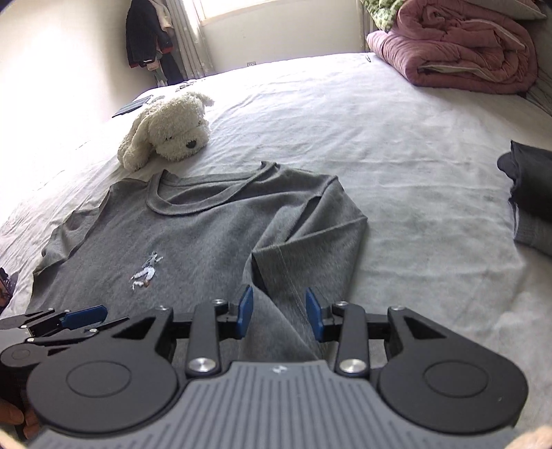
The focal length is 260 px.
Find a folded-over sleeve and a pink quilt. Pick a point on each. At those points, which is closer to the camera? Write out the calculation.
Folded-over sleeve: pixel (311, 242), depth ≈ 22.1 cm
Pink quilt: pixel (459, 48), depth ≈ 43.6 cm
Compare the depths: 22.1 < 43.6
Answer: folded-over sleeve
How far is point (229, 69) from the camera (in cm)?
208.5
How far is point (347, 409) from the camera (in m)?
0.04
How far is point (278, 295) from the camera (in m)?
0.19
